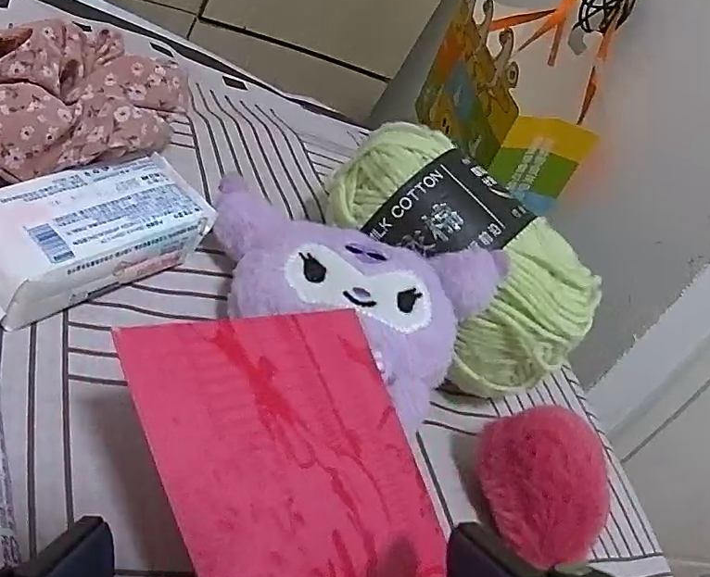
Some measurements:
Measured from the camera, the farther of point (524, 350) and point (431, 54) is point (431, 54).
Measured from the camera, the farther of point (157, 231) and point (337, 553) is point (157, 231).
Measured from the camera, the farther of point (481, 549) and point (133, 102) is point (133, 102).
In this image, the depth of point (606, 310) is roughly 27.5 inches.
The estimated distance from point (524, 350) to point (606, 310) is 19.1 inches.
